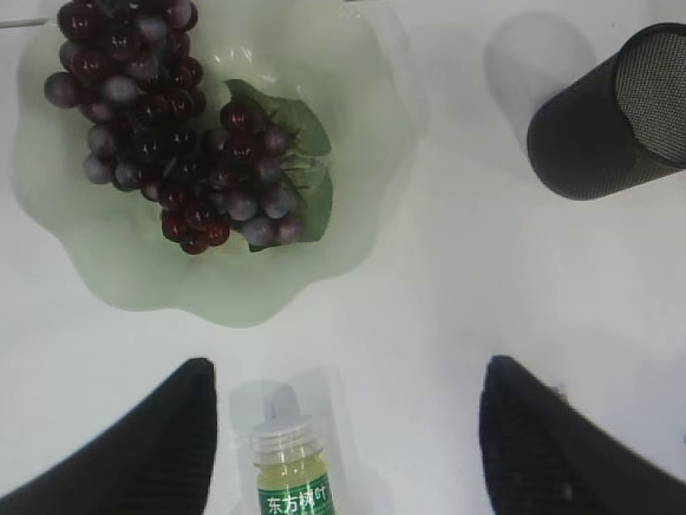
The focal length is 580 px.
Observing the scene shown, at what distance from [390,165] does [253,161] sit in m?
0.081

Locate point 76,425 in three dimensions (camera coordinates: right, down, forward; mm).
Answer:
(-159, 100, 351)

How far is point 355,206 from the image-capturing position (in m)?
0.354

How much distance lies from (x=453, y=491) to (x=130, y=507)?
1.132 feet

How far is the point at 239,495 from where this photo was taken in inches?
14.24

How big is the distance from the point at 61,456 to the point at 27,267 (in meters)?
0.114

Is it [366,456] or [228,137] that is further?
[366,456]

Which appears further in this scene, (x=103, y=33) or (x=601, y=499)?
(x=103, y=33)

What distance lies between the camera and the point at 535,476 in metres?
0.094

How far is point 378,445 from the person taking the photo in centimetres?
37.8

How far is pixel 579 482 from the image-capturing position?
0.078 meters

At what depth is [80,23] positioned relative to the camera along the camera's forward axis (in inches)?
10.93

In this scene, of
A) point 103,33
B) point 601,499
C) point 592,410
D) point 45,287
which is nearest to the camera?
point 601,499

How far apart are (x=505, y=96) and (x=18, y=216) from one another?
33.2 centimetres

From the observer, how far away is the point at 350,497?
14.66 inches

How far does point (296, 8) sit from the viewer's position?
35.2cm

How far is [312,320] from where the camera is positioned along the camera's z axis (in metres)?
0.378

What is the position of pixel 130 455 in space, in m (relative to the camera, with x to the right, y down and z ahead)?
(-0.030, 0.028, 0.082)

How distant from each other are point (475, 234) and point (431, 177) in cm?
4.9

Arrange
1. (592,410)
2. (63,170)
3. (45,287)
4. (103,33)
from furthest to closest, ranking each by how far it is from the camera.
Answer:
1. (592,410)
2. (45,287)
3. (63,170)
4. (103,33)

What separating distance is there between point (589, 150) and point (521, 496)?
0.961ft

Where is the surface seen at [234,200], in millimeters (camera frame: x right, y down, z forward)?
(-62, -33, 331)

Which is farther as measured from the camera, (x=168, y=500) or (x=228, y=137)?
(x=228, y=137)
